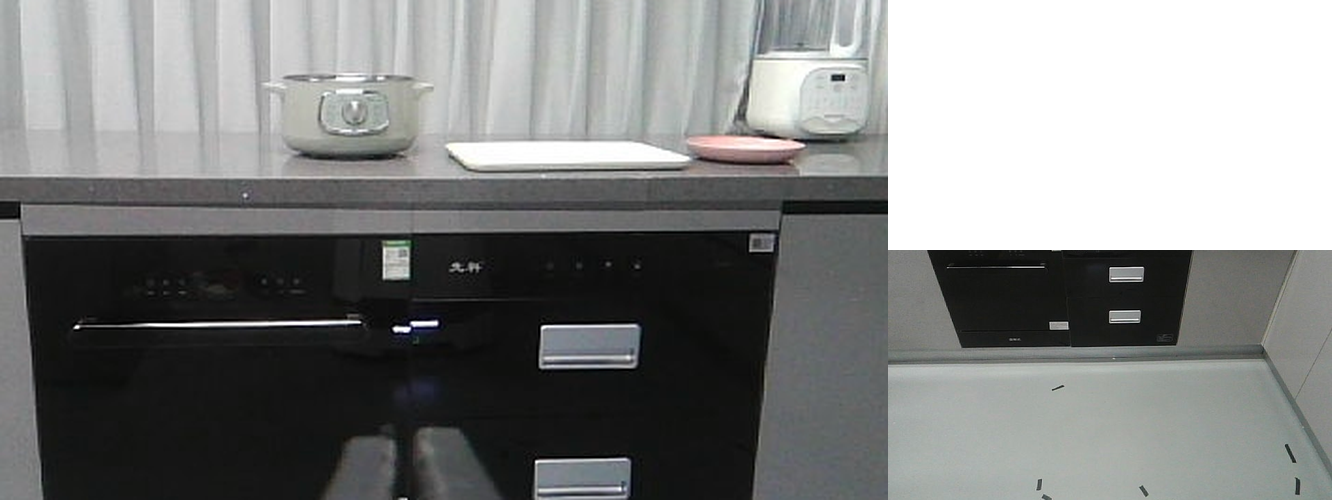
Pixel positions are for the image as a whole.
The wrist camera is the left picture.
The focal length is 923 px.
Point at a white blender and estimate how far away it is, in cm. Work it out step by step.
Pixel: (807, 47)
Edge pixels: (755, 37), (870, 57)
Span in the image = √((870 − 755)² + (57 − 37)²) = 117 px
Physical span ≈ 23.1 cm
Distance from the camera = focal length × physical span / span in the image = 923 × 23.1 / 117 = 182.2 cm
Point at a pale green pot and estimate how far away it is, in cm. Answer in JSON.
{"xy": [348, 113], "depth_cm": 152.3}
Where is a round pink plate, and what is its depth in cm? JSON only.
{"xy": [742, 149], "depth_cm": 153.5}
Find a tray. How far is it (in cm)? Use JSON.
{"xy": [569, 157], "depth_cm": 160.1}
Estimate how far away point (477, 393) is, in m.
1.498
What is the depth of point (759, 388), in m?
1.528
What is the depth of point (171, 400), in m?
1.454
